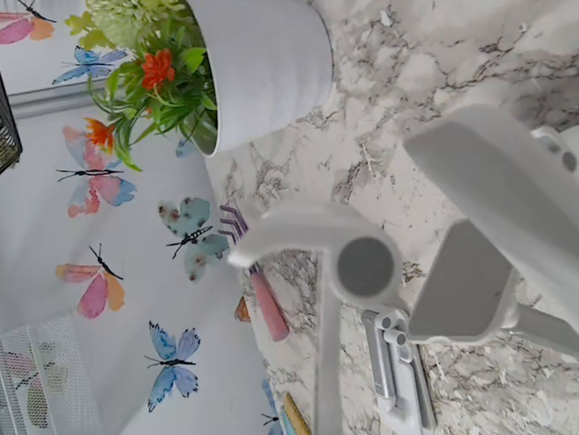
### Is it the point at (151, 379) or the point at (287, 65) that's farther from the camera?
The point at (151, 379)

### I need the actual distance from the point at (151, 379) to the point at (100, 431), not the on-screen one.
11.8cm

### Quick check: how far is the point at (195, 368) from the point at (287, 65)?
66.4cm

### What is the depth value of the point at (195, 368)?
94.0cm

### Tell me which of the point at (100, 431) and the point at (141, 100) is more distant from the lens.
The point at (100, 431)

